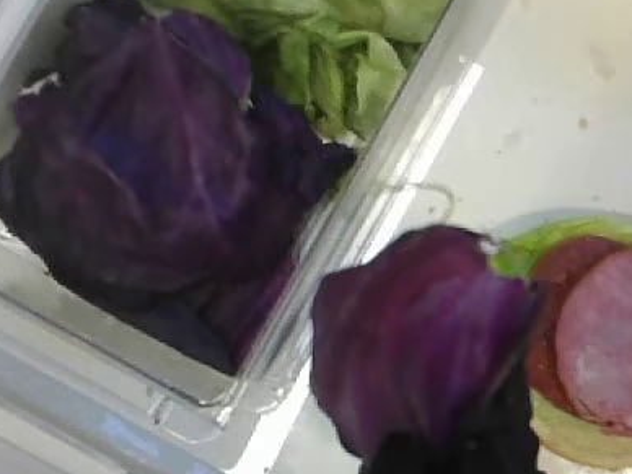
In reality, the purple cabbage seen at column 160, row 186 is 10.3 cm wide.
